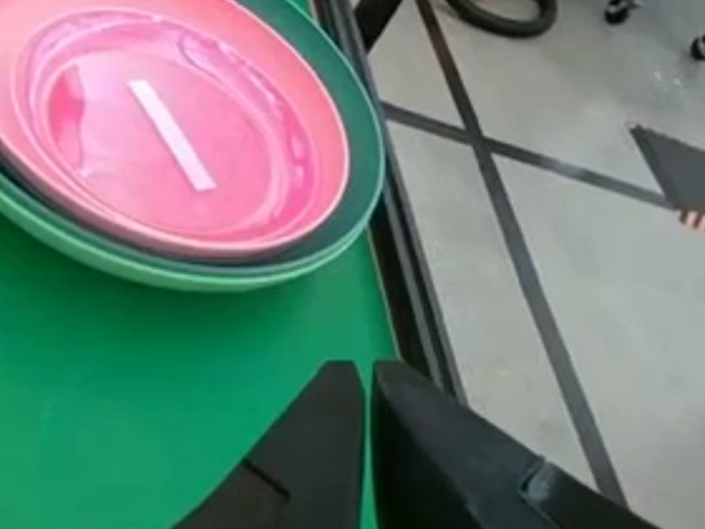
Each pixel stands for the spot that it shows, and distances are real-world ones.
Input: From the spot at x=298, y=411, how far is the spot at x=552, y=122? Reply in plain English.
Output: roughly 2.79 m
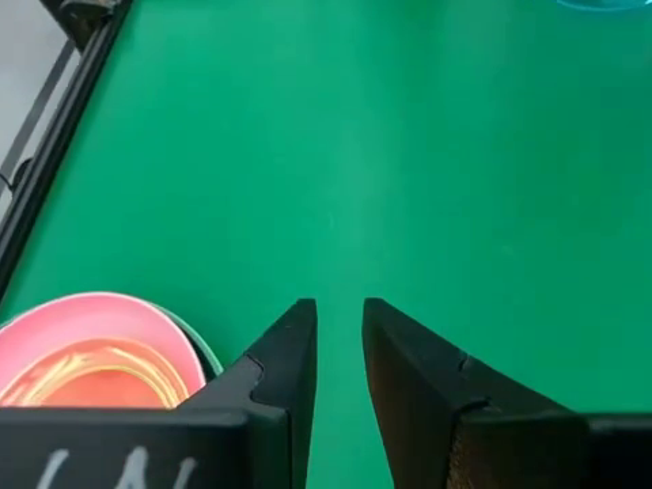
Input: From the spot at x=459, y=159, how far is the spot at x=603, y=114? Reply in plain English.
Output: roughly 0.13 m
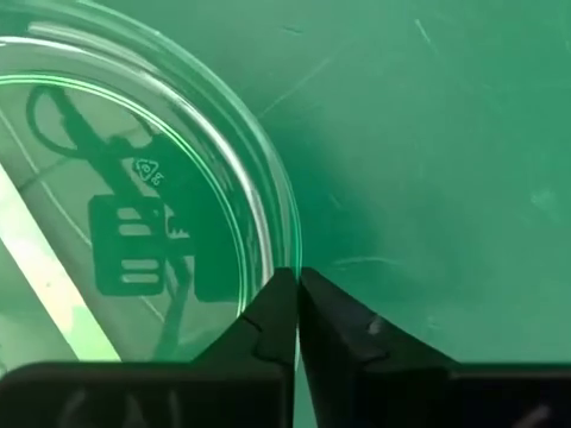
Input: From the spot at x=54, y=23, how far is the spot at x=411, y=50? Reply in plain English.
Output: roughly 0.10 m
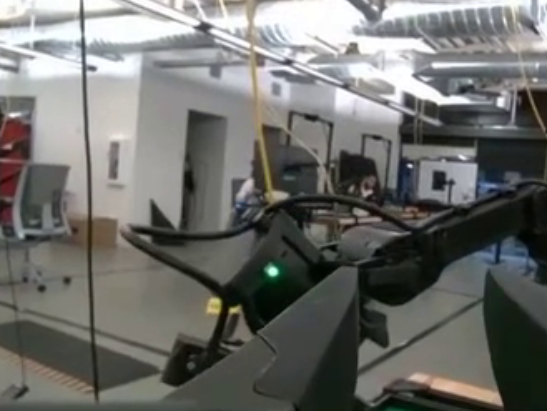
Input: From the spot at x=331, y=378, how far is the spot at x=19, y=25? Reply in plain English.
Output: roughly 6.82 m
